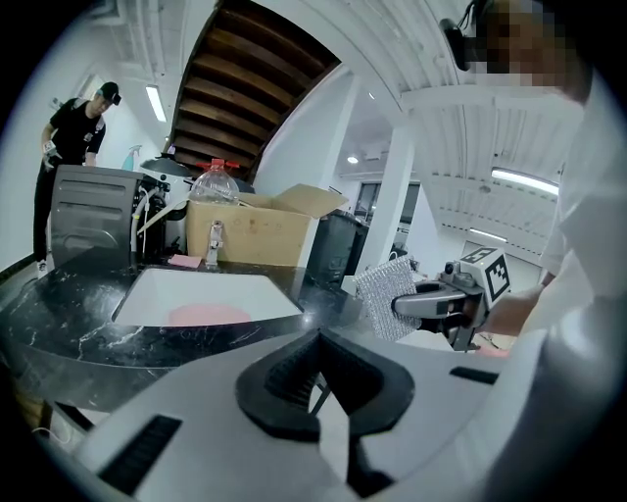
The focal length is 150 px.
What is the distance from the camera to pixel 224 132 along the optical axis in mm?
1441

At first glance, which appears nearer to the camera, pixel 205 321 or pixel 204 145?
pixel 205 321

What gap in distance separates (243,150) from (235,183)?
5.235ft

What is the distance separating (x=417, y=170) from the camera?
218.9cm

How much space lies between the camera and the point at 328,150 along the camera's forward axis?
100.7 cm

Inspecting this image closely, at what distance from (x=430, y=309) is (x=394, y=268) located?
0.078 metres

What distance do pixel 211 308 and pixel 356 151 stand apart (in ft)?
15.702

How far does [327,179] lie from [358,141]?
10.829 feet

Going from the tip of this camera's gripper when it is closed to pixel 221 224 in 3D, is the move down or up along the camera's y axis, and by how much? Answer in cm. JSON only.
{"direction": "up", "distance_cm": 16.2}

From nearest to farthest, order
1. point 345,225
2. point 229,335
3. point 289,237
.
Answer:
point 229,335 → point 289,237 → point 345,225

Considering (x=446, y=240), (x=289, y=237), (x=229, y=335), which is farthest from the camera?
(x=446, y=240)

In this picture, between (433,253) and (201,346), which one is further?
(433,253)

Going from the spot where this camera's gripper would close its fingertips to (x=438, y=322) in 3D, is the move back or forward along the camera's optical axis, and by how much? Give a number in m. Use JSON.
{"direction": "forward", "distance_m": 0.084}

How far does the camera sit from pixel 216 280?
1.457 feet

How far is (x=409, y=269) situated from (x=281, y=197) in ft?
3.474

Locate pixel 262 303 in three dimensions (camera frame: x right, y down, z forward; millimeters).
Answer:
(-154, 146, 403)

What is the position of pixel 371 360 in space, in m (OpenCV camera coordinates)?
(0.028, 0.053, 0.062)

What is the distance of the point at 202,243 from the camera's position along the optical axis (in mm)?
514

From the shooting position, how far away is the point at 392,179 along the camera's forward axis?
57.93 inches

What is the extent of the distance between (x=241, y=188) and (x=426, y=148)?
2.752 meters

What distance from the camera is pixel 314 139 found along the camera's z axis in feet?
3.763

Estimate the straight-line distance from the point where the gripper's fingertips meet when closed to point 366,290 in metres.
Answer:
0.107

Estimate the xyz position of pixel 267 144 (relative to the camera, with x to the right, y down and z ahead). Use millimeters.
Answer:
(-647, -1486, 1708)

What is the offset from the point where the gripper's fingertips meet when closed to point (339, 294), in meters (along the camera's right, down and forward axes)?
(0.093, 0.121, 0.496)

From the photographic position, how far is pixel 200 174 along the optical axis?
1.737m

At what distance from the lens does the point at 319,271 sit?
1323 mm

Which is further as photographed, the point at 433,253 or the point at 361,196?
the point at 361,196
